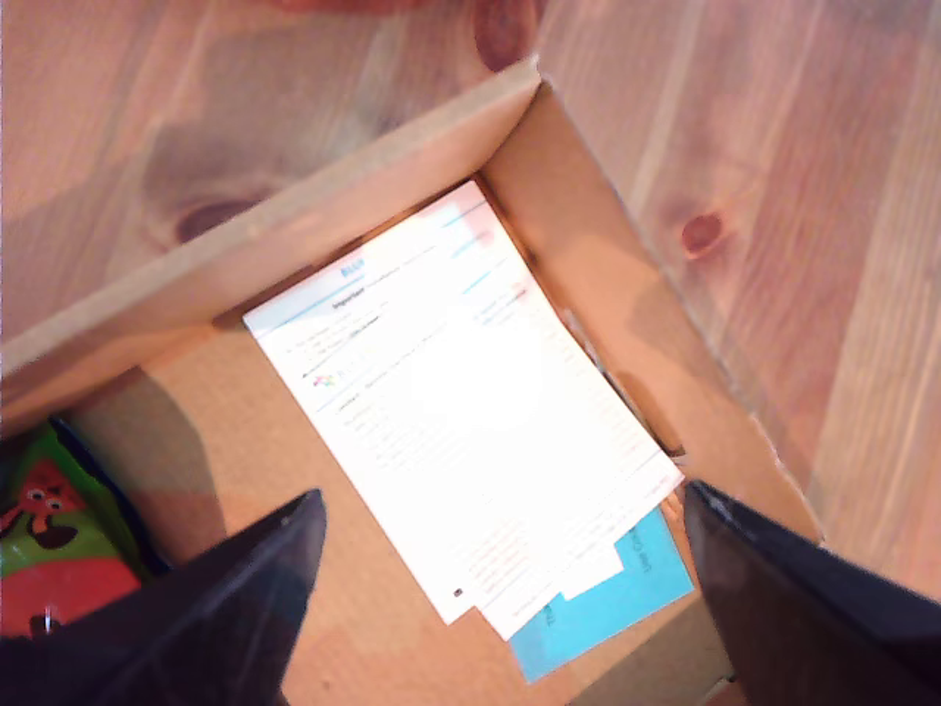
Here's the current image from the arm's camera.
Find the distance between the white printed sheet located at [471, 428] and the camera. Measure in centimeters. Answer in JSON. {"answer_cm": 19.4}
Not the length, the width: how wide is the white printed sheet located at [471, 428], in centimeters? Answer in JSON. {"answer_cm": 7.7}
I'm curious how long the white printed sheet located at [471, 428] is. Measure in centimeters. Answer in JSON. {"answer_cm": 12.1}
